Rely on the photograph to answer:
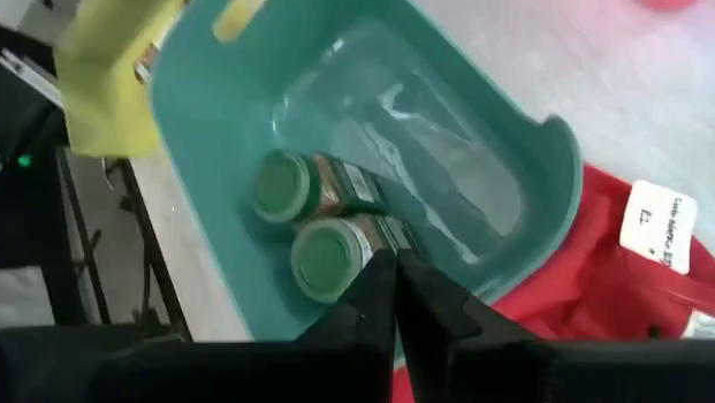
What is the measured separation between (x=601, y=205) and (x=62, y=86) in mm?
594

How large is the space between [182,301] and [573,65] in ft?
1.406

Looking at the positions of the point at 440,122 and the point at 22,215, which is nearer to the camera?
the point at 440,122

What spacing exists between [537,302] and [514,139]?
3.89 inches

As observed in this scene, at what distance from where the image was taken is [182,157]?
0.263 metres

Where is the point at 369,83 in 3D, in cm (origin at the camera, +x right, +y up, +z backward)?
(1.0, 10.3, -32.7)

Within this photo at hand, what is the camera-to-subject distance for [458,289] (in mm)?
78

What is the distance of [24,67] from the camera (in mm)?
486

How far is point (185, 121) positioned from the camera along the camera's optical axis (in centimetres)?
28.8

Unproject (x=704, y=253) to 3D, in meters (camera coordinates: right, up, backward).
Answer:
(0.194, -0.029, -0.204)

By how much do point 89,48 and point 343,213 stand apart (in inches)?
19.79

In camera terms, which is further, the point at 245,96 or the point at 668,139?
the point at 245,96

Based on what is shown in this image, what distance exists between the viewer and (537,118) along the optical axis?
10.33 inches

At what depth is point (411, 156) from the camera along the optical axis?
11.78 inches

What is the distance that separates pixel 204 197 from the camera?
251mm

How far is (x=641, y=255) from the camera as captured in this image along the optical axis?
0.654ft

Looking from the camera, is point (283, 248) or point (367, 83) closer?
point (283, 248)

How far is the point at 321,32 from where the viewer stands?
33.0 cm

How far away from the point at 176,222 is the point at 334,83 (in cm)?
24.7

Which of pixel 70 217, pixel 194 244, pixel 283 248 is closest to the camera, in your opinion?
pixel 283 248

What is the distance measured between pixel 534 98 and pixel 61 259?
8.014 ft

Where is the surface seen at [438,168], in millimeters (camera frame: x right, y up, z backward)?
(62, 25, -287)

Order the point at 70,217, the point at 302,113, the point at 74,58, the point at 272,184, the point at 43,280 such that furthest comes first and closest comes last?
the point at 70,217
the point at 43,280
the point at 74,58
the point at 302,113
the point at 272,184
